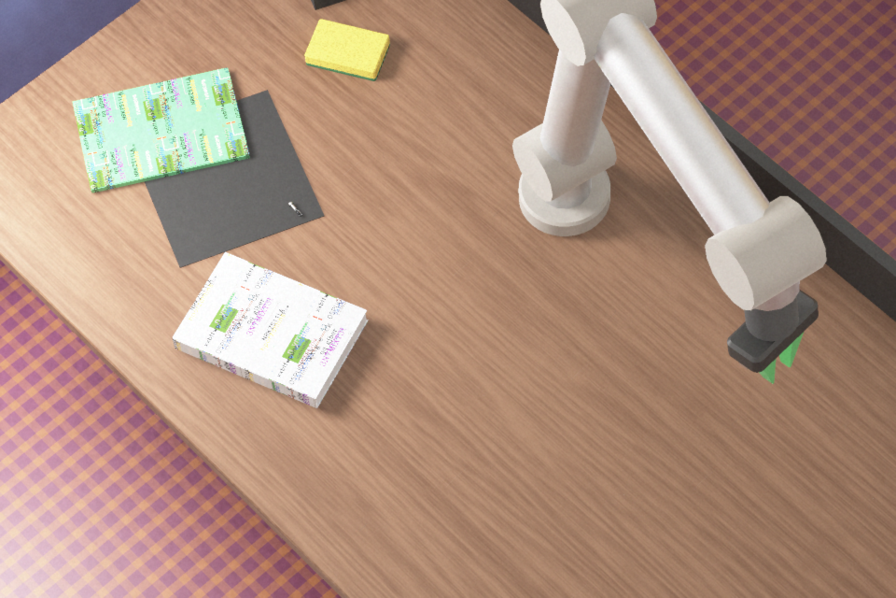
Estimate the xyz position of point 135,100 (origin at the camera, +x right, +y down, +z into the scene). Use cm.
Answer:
(-48.1, -30.5, 415.1)

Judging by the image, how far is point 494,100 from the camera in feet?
13.578

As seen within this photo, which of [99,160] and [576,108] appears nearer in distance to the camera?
[576,108]

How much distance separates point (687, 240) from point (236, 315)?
676 mm

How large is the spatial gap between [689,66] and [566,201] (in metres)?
1.000

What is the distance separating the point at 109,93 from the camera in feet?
13.644

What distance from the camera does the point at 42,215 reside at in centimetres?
406.3

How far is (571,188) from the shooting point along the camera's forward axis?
392.2 cm

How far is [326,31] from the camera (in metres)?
4.185

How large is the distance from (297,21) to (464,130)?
1.105 feet

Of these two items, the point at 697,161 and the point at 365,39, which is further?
the point at 365,39

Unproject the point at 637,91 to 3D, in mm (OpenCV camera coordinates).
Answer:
(244, -266, 3457)

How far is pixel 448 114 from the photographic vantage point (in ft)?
13.545

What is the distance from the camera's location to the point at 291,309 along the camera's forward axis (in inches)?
154.63

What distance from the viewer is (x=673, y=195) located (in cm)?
403.8

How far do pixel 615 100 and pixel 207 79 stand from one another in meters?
0.630

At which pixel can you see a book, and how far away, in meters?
[271, 330], 3.911 meters

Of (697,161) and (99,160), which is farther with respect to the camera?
(99,160)
